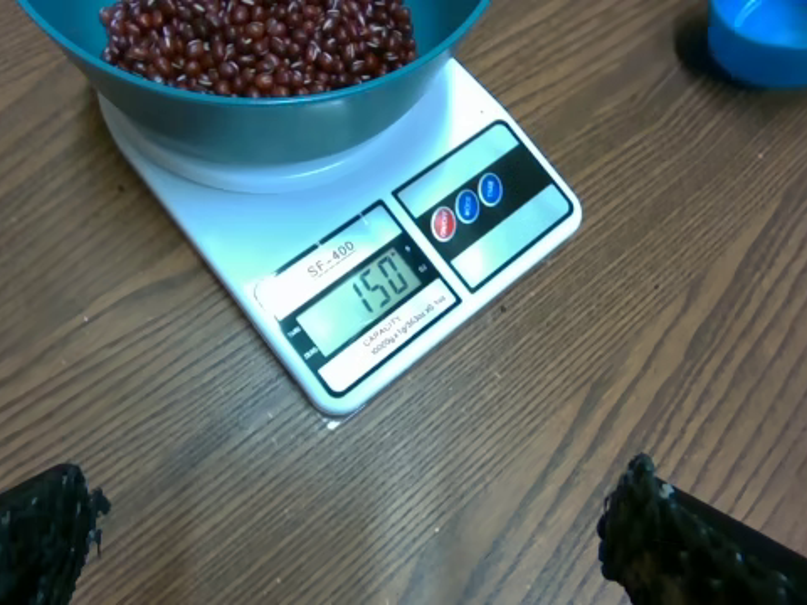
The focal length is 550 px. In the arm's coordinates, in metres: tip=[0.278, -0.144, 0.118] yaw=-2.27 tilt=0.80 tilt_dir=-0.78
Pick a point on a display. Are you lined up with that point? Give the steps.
Display: pixel (382, 283)
Spot straight below the gripper: (331, 497)
Gap right in the image ≈ 0.018 m
Gap up in the image ≈ 0.084 m
Image right, in the arm's axes = (cos(yaw), sin(yaw)) = (cos(-2.27), sin(-2.27)) = (-0.644, -0.765)
Image up, in the arm's axes = (-sin(yaw), cos(yaw)) = (0.765, -0.644)
Move = gap right × image right + gap up × image up = 0.018 × (-0.644, -0.765) + 0.084 × (0.765, -0.644) = (0.053, -0.068) m
New position = tip + move = (0.278, -0.144) + (0.053, -0.068) = (0.331, -0.212) m
Distance to move = √(0.053² + (-0.068)²) = 0.086 m
Lined up (within 0.02 m)? 0.086 ≥ 0.02, so no
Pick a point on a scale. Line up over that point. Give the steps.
Scale: pixel (363, 244)
Spot straight below the gripper: (331, 497)
Gap right in the image ≈ 0.010 m
Gap up in the image ≈ 0.100 m
Image right, in the arm's axes = (cos(yaw), sin(yaw)) = (cos(-2.27), sin(-2.27)) = (-0.644, -0.765)
Image up, in the arm's axes = (-sin(yaw), cos(yaw)) = (0.765, -0.644)
Move = gap right × image right + gap up × image up = 0.010 × (-0.644, -0.765) + 0.100 × (0.765, -0.644) = (0.070, -0.072) m
New position = tip + move = (0.278, -0.144) + (0.070, -0.072) = (0.348, -0.216) m
Distance to move = √(0.070² + (-0.072)²) = 0.100 m
Lined up to begin with (within 0.02 m)? 0.100 ≥ 0.02, so no
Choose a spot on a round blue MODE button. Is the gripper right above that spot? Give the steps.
Round blue MODE button: pixel (490, 187)
Spot straight below the gripper: (331, 497)
Gap right in the image ≈ 0.066 m
Gap up in the image ≈ 0.131 m
Image right, in the arm's axes = (cos(yaw), sin(yaw)) = (cos(-2.27), sin(-2.27)) = (-0.644, -0.765)
Image up, in the arm's axes = (-sin(yaw), cos(yaw)) = (0.765, -0.644)
Move = gap right × image right + gap up × image up = 0.066 × (-0.644, -0.765) + 0.131 × (0.765, -0.644) = (0.058, -0.135) m
New position = tip + move = (0.278, -0.144) + (0.058, -0.135) = (0.336, -0.279) m
Distance to move = √(0.058² + (-0.135)²) = 0.147 m
Lined up (within 0.02 m)? 0.147 ≥ 0.02, so no
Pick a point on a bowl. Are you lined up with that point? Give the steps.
Bowl: pixel (217, 128)
Spot straight below the gripper: (331, 497)
Gap right in the image ≈ -0.041 m
Gap up in the image ≈ 0.106 m
Image right, in the arm's axes = (cos(yaw), sin(yaw)) = (cos(-2.27), sin(-2.27)) = (-0.644, -0.765)
Image up, in the arm's axes = (-sin(yaw), cos(yaw)) = (0.765, -0.644)
Move = gap right × image right + gap up × image up = -0.041 × (-0.644, -0.765) + 0.106 × (0.765, -0.644) = (0.107, -0.037) m
New position = tip + move = (0.278, -0.144) + (0.107, -0.037) = (0.385, -0.181) m
Distance to move = √(0.107² + (-0.037)²) = 0.113 m
Lined up (within 0.02 m)? 0.113 ≥ 0.02, so no
